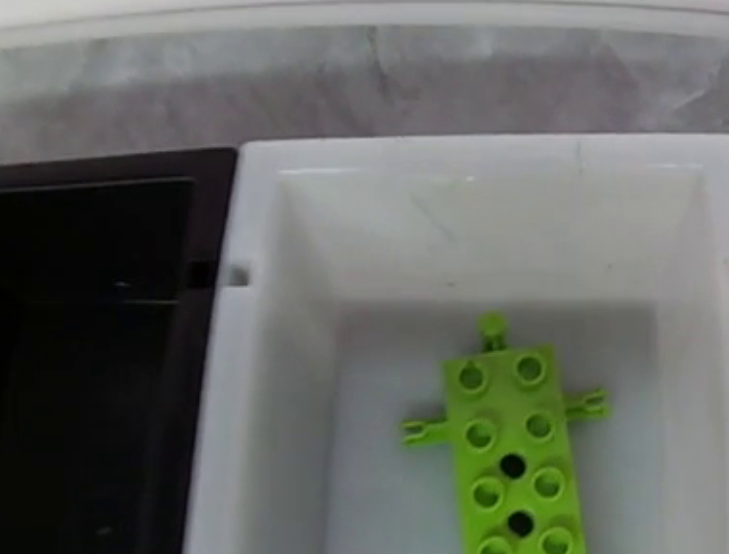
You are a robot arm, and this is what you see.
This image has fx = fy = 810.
- camera depth of point (505, 531) (centimeters): 20
- nearer the camera, the black bin at (25, 397) or the green lego plate at (517, 547): green lego plate
- sensor-to-point (611, 190) distance (centimeters): 19
- point (371, 466) observed depth (centimeters): 23
- closer: point (196, 184) or point (493, 315): point (196, 184)
- distance the green lego plate at (517, 547) to the black bin at (25, 397) (centimeters): 17
